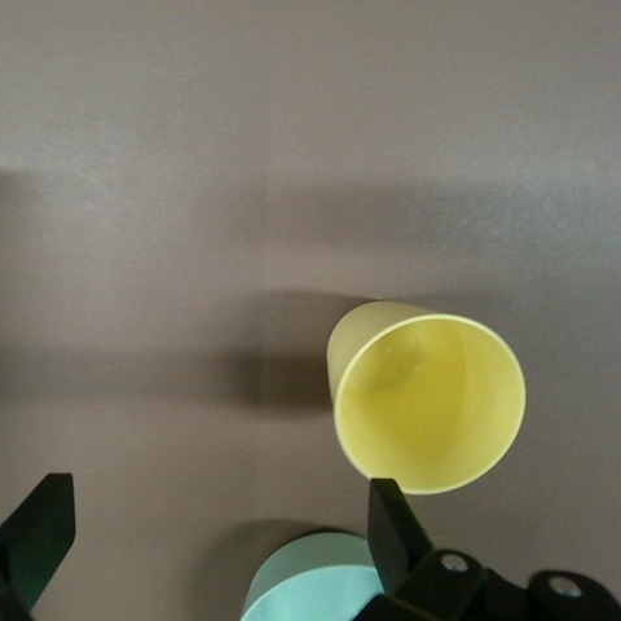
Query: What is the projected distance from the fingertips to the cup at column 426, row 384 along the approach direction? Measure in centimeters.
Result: approx. 10.5 centimeters
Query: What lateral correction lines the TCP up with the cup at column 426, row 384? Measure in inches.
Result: 4.0 inches right
